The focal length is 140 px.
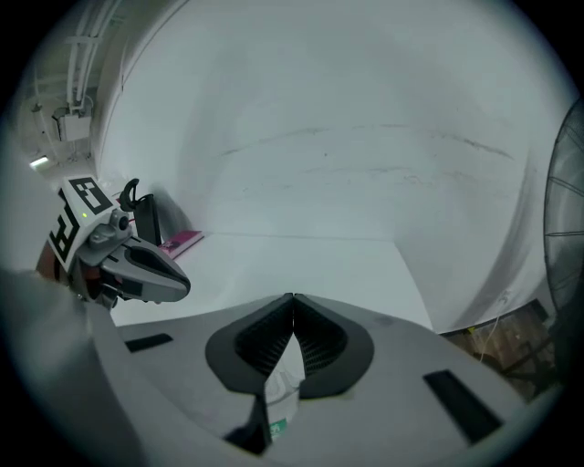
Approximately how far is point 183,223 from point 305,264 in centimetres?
72.9

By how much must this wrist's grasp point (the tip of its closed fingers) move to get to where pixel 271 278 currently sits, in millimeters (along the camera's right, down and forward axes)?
(-47, 67, 221)

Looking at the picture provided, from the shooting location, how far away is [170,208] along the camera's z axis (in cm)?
64.9

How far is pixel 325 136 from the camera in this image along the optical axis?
0.318m

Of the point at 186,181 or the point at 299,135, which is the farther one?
the point at 186,181

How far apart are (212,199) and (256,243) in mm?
274

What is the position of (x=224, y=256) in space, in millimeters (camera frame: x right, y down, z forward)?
(-233, 89, 431)

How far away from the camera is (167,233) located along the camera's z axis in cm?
78.6

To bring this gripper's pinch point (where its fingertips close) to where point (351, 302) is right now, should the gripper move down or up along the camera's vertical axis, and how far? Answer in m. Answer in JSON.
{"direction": "down", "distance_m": 0.087}

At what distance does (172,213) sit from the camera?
0.663m

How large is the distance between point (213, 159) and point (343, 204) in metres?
0.480

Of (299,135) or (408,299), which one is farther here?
(299,135)

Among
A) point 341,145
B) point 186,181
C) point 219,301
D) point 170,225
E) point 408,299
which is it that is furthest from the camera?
point 170,225

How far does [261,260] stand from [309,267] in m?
0.145

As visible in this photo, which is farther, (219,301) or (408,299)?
(219,301)

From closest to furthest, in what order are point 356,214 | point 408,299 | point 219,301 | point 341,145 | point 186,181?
1. point 408,299
2. point 219,301
3. point 341,145
4. point 356,214
5. point 186,181

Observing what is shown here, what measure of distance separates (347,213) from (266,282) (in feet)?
0.963

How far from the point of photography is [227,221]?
0.541m

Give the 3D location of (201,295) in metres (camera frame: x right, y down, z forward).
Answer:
(-0.234, 0.165, 0.293)

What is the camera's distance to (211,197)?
51.3 cm

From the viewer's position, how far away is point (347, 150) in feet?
1.046

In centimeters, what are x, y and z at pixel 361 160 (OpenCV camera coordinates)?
(18.0, -18.3, 31.9)

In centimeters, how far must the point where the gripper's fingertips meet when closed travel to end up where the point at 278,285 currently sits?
21.4

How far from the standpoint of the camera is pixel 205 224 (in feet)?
1.959

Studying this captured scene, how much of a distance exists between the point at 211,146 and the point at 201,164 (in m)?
0.093

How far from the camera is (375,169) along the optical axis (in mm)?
317

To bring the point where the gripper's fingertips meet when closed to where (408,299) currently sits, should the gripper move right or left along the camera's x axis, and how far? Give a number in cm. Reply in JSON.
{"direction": "right", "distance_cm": 23.3}
